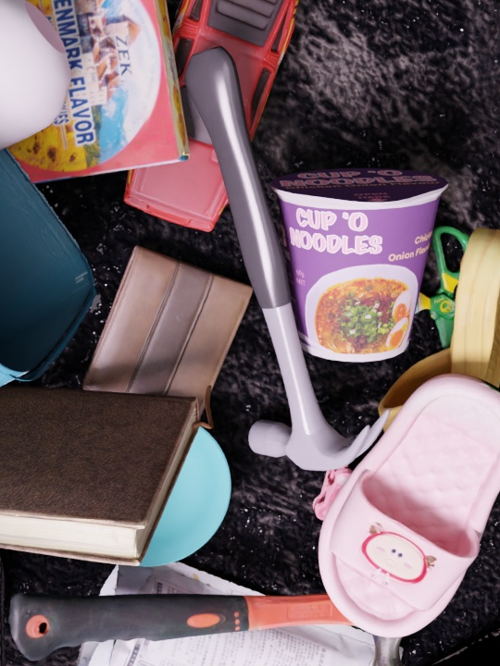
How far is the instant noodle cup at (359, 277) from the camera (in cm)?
61.4
